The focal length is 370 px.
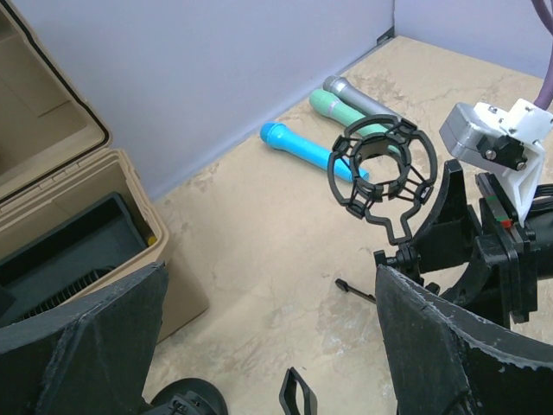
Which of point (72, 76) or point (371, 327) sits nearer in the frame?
point (371, 327)

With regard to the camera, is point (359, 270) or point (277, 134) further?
point (277, 134)

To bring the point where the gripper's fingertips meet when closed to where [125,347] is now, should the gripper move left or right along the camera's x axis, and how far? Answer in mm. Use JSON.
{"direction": "left", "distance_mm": 43}

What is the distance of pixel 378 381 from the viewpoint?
1.377ft

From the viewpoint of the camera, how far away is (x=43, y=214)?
0.536m

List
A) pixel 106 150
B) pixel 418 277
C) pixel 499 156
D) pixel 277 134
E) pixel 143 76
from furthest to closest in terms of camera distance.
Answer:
pixel 277 134
pixel 143 76
pixel 106 150
pixel 418 277
pixel 499 156

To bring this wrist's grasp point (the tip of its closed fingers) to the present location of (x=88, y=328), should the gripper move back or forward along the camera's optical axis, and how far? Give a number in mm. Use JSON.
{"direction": "back", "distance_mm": 58}

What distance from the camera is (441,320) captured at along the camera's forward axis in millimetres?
87

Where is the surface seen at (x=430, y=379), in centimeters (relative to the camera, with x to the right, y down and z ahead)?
(3.8, 4.2, 8.8)

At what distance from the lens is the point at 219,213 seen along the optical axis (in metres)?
0.655

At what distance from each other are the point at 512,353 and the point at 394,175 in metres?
0.565

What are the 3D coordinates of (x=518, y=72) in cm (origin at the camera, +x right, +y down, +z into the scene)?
(45.7, -25.6, 67.9)

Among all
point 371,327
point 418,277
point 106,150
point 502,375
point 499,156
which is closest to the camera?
point 502,375

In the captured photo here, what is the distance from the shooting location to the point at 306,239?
572mm

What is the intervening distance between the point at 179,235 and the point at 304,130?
314 mm

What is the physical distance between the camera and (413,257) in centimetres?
32.3

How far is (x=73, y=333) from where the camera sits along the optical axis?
0.275 feet

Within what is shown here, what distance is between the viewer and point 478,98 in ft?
2.169

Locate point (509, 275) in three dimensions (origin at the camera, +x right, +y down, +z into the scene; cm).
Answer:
(14.4, 4.2, 22.1)

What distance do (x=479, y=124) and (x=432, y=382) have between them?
17.5 centimetres

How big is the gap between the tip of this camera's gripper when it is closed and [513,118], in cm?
16.3

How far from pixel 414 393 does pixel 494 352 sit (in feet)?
0.142

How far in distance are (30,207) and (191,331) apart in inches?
11.10

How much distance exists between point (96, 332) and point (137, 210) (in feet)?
1.685

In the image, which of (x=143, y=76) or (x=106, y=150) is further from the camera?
(x=143, y=76)

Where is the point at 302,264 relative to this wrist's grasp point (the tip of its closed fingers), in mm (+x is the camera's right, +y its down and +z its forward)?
(41, 58, 397)

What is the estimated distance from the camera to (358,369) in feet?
1.423
